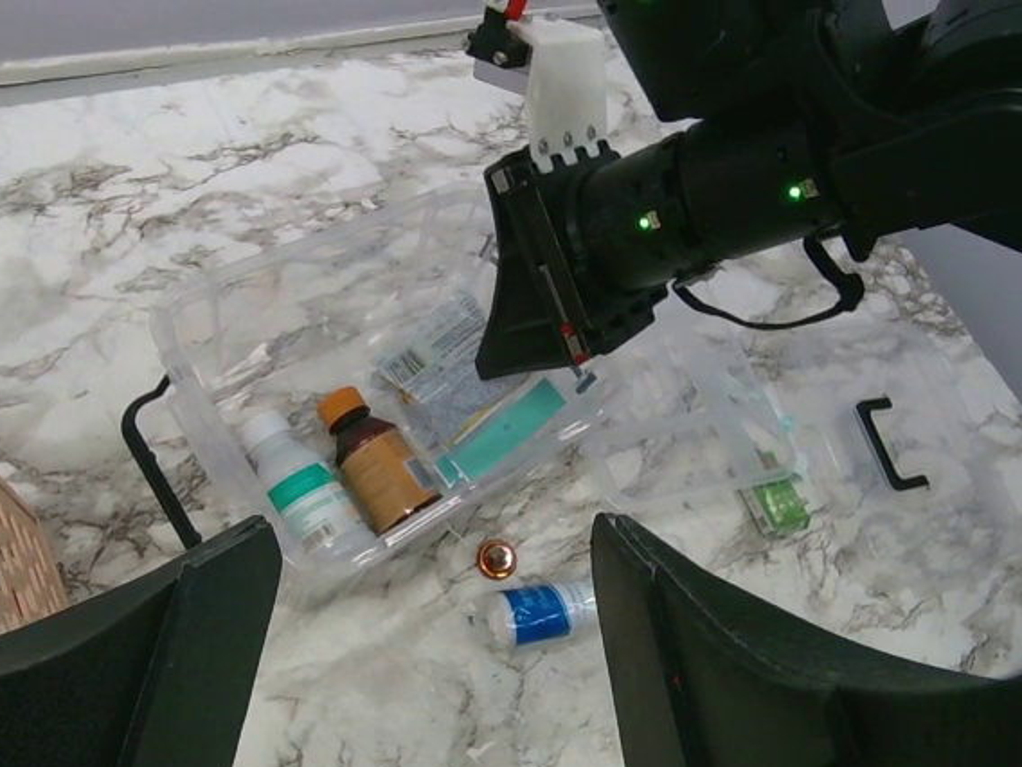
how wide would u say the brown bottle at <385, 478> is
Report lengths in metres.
0.042
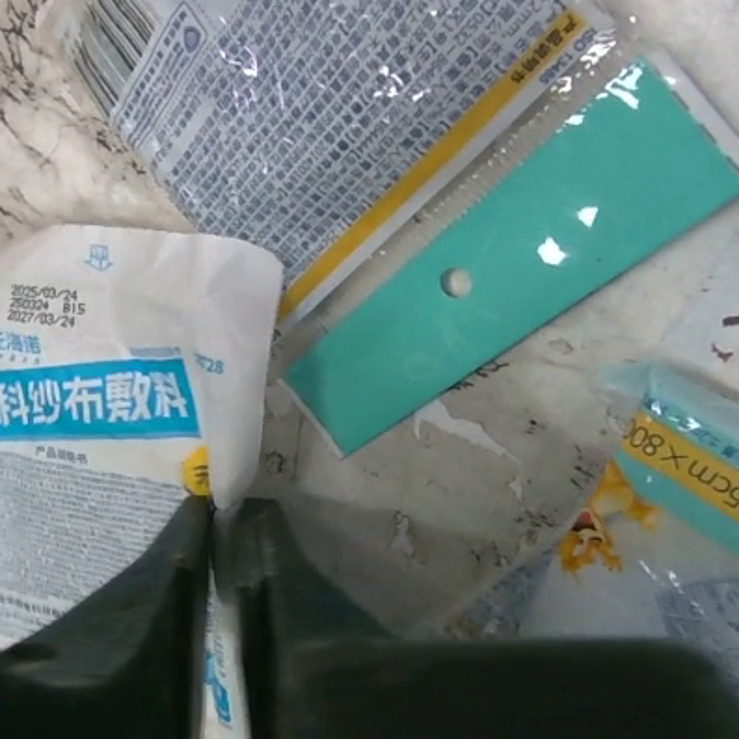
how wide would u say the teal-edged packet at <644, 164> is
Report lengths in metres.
0.019
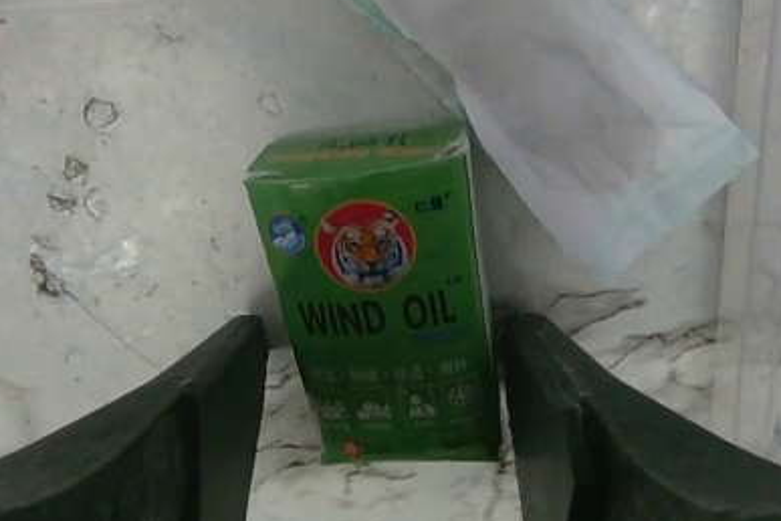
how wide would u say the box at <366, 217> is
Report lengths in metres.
0.033
